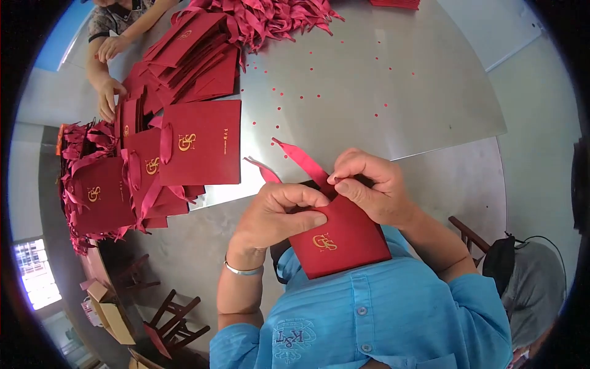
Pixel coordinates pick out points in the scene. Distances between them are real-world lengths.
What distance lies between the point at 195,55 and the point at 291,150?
0.244 m

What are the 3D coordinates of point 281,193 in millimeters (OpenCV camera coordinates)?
(-20, 7, 205)

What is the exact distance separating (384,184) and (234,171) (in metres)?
0.214

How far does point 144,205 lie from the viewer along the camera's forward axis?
238mm

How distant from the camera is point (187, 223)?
45.43 inches

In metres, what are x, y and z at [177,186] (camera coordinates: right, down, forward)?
(-0.200, 0.000, 0.266)

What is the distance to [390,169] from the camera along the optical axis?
18.7 cm

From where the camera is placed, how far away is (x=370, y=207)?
0.198m

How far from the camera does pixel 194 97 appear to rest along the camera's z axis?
0.253m

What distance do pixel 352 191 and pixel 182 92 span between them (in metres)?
0.306

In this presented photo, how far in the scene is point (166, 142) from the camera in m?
0.239

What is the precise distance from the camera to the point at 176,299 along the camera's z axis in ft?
4.041

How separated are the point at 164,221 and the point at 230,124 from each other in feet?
0.749

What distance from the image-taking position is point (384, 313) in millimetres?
166

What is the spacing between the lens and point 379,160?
18.6 centimetres

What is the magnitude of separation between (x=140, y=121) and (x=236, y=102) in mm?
234

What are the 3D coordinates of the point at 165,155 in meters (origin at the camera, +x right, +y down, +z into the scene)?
(-0.212, -0.050, 0.241)
